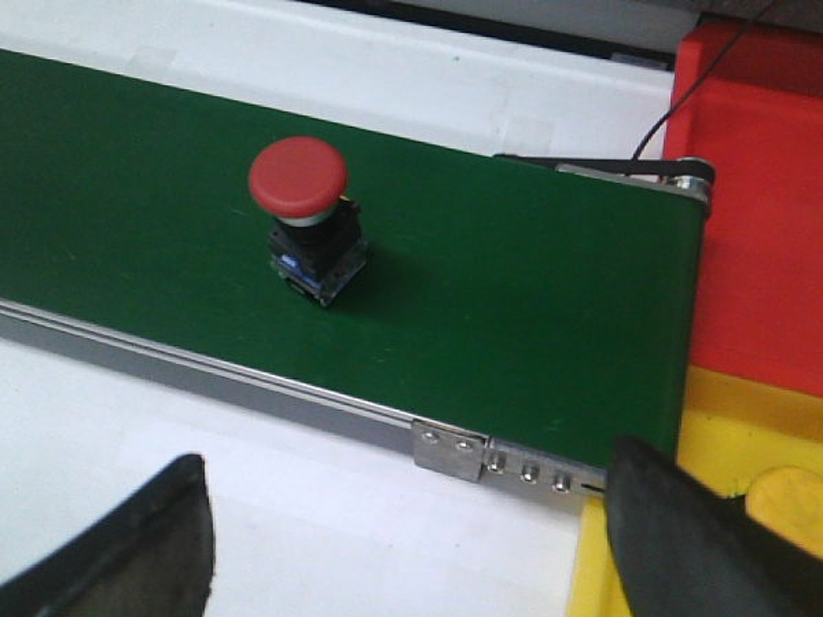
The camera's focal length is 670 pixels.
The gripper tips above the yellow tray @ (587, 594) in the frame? Yes.
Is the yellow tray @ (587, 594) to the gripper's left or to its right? Right, judging by the image.
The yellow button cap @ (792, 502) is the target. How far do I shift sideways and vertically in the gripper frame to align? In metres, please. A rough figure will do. The gripper should go 0.15 m to the right and 0.09 m down.
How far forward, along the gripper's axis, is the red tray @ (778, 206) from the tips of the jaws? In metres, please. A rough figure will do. 0.32 m or so.
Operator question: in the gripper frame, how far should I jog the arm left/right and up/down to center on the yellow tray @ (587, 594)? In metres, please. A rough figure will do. The sideways and vertical offset from the gripper's axis to the yellow tray @ (587, 594) is 0.08 m to the right and 0.15 m down.
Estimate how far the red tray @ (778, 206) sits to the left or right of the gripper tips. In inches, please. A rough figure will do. 9 in to the right, more or less.
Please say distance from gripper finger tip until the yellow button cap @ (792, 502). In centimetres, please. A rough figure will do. Around 22 cm, I'd say.
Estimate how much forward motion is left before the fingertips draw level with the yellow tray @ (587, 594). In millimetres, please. 139 mm or so.
